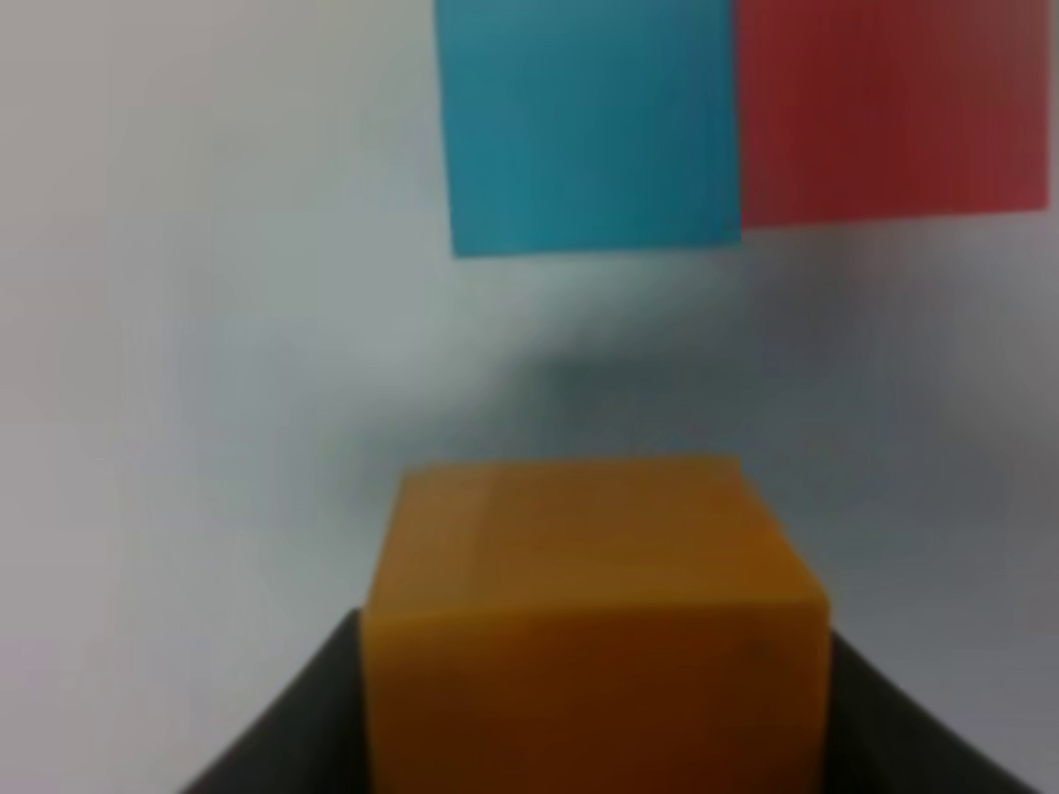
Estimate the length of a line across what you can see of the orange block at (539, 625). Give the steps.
True size ≈ 4.8 cm
Edge pixels: (363, 625), (829, 625)
Size in pixels = 829 - 363 = 466 px
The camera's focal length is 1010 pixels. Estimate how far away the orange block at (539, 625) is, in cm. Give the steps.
Distance from the camera = focal length * true size / size in pixels = 1010 * 4.8 / 466 = 10.4 cm
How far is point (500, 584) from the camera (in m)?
0.109
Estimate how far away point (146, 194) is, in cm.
19.0
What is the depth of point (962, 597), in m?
0.182
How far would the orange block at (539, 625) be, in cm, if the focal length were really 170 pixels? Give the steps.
Distance from the camera = focal length * true size / size in pixels = 170 * 4.8 / 466 = 1.8 cm
